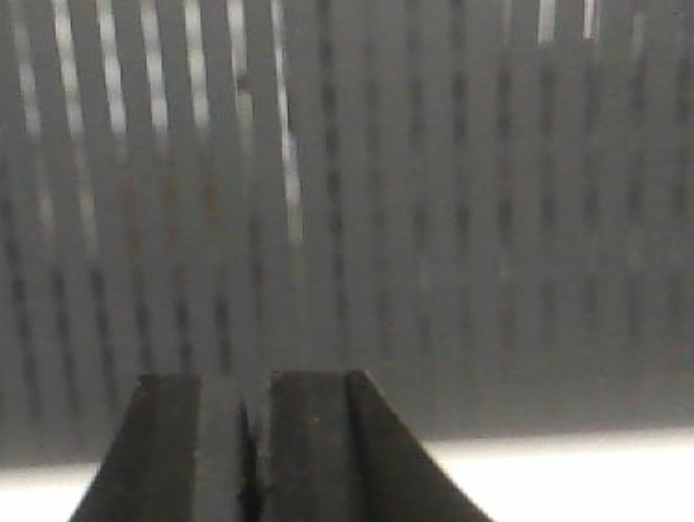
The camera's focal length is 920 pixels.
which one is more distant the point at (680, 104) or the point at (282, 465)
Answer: the point at (680, 104)
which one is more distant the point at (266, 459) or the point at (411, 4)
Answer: the point at (411, 4)
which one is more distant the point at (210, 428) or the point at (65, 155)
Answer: the point at (65, 155)
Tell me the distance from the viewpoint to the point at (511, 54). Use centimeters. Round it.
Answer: 34 cm
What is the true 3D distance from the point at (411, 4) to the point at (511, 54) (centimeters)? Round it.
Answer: 4 cm
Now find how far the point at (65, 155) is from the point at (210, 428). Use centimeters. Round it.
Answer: 27 cm
